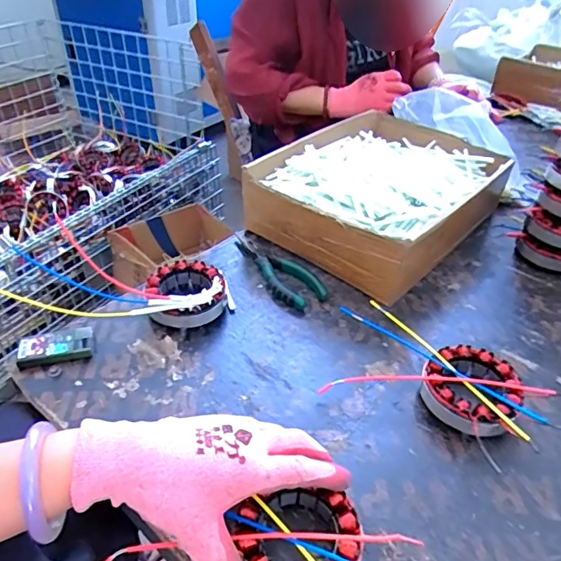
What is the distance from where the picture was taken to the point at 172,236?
1.255m

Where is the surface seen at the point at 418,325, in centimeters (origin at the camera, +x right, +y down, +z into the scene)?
(15.1, 4.9, 53.1)

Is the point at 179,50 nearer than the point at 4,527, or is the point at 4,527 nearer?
the point at 4,527

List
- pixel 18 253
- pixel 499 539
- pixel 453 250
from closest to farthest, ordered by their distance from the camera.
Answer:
pixel 499 539, pixel 453 250, pixel 18 253

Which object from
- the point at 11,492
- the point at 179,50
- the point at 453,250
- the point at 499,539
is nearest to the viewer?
the point at 11,492

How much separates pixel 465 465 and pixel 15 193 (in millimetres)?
1222

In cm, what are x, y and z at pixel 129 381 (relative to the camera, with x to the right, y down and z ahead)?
(-14.0, 9.4, 45.3)

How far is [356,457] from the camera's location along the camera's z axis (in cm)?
40.5

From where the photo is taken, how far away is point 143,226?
1.179m

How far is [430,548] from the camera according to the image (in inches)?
13.86

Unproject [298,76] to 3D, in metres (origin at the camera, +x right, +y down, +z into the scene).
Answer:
(0.036, -0.400, 0.955)

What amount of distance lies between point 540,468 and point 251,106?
91.8cm

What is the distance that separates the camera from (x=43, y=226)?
3.404 ft

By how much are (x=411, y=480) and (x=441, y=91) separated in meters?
0.591

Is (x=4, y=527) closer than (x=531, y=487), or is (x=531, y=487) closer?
(x=4, y=527)

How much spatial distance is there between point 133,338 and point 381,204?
1.013ft

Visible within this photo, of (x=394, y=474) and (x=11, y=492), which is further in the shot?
(x=394, y=474)

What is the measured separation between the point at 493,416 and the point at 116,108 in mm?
1407

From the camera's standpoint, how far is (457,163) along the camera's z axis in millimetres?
711

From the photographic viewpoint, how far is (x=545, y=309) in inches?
22.36

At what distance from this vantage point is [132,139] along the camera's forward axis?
4.869 feet

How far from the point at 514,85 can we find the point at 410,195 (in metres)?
0.724

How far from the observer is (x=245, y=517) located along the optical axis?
0.332 metres
